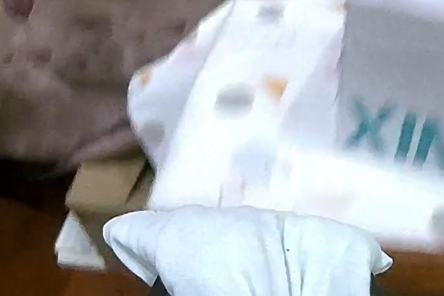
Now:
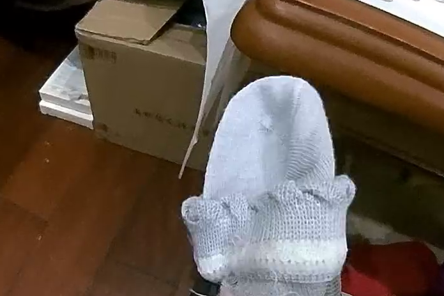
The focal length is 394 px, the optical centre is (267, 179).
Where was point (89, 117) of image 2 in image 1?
[101, 265]
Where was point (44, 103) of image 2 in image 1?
[62, 257]
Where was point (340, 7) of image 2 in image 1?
hidden
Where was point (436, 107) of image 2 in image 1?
hidden
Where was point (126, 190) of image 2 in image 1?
out of view
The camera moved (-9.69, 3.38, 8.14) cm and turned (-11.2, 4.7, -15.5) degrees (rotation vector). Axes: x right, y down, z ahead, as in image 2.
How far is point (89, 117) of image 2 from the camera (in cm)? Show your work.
Match in image 1: (101, 265)
Lens distortion: too large to triangulate
Depth by eye ≈ 64.2 cm
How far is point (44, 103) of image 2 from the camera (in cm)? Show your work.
Match in image 1: (62, 257)
Lens distortion: too large to triangulate
Depth by eye ≈ 64.1 cm
